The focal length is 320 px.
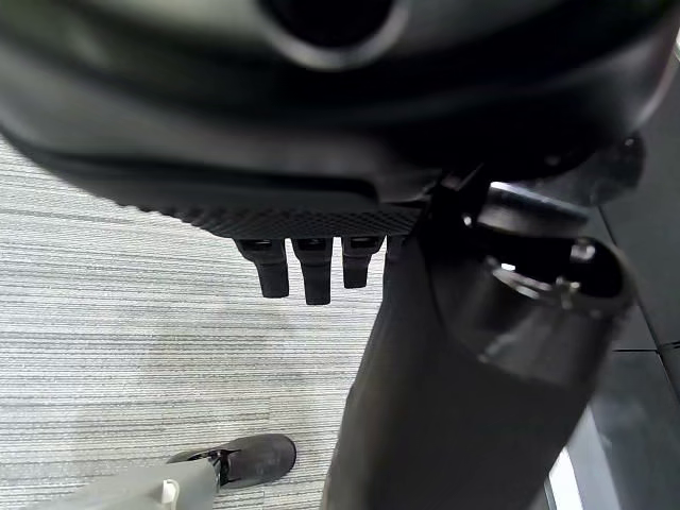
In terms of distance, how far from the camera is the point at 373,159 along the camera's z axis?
0.203 ft

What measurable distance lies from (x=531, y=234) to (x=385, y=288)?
0.146 feet

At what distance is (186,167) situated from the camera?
61 mm

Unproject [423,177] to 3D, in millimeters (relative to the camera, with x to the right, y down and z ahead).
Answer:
(14, -19, 67)

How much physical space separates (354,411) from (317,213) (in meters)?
0.070

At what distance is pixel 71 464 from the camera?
0.409m

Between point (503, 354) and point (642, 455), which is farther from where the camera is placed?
point (642, 455)

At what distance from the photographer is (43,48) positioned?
0.142 ft

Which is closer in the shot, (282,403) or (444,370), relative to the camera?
(444,370)

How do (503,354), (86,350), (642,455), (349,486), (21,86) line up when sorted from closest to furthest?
(21,86) < (503,354) < (349,486) < (86,350) < (642,455)

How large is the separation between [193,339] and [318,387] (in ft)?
0.680

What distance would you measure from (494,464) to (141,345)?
0.531 meters

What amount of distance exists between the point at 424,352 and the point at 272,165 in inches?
2.18

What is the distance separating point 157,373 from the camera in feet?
1.542

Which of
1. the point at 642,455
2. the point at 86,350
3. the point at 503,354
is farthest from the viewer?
the point at 642,455

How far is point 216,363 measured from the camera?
1.623 feet

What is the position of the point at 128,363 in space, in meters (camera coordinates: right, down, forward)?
(-0.326, 0.137, 0.464)

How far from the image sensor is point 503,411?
0.075 metres

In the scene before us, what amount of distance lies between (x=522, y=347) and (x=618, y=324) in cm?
2.0

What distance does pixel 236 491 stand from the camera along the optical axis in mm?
443

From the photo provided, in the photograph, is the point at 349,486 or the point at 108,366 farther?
the point at 108,366

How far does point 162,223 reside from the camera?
547mm

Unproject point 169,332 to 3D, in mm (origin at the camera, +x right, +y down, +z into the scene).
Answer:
(-283, 98, 493)
